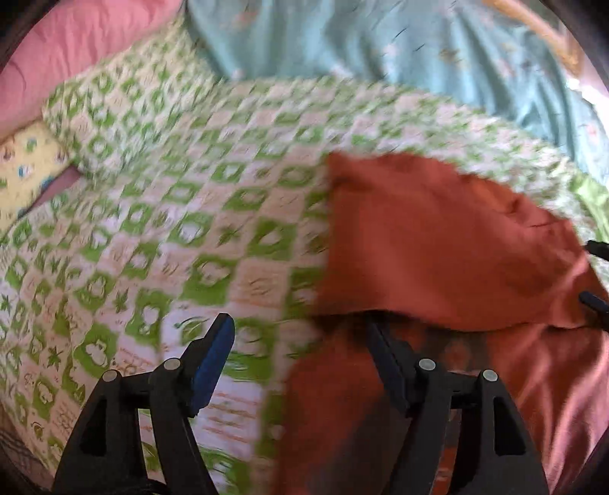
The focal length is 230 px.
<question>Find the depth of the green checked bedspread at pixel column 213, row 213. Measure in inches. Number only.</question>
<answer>8.5</answer>
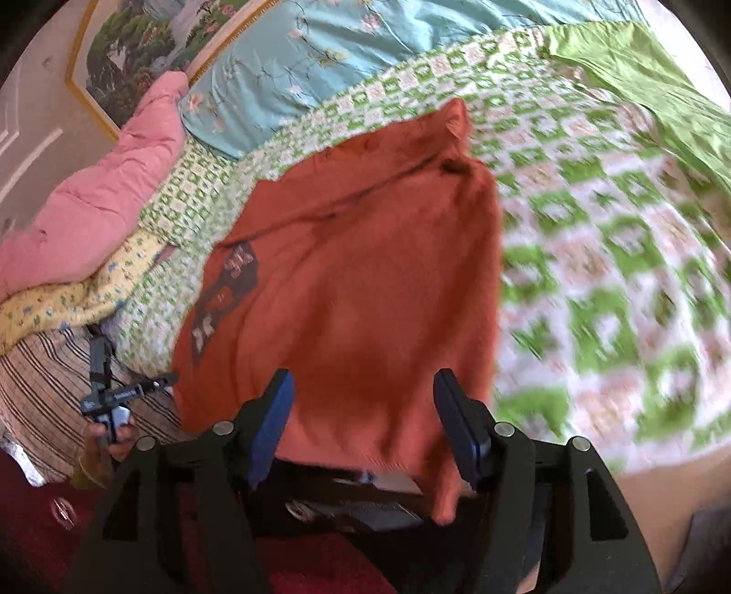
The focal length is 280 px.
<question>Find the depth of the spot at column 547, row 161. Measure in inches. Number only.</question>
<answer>7.3</answer>
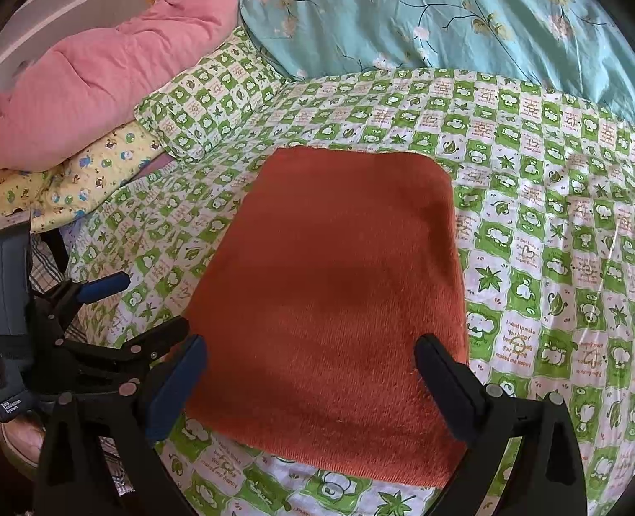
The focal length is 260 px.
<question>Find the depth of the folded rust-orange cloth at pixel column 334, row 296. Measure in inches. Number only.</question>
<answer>6.8</answer>
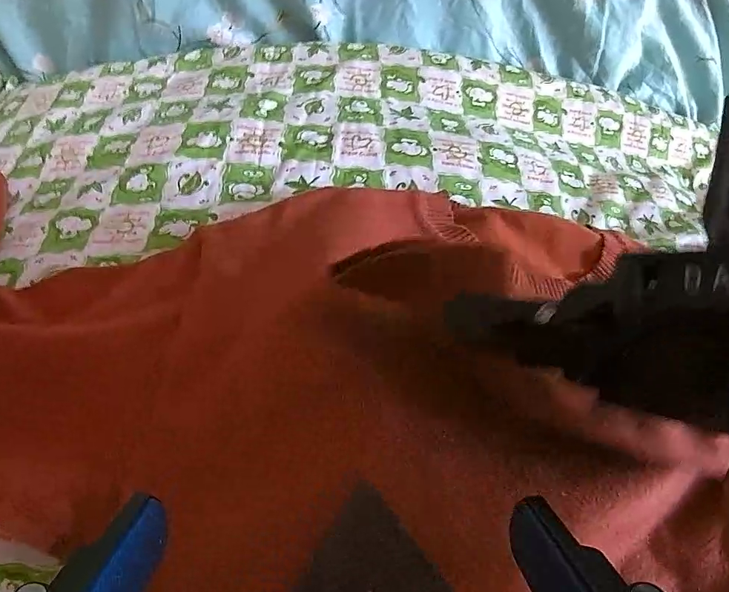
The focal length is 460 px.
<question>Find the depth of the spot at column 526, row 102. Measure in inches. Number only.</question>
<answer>16.7</answer>
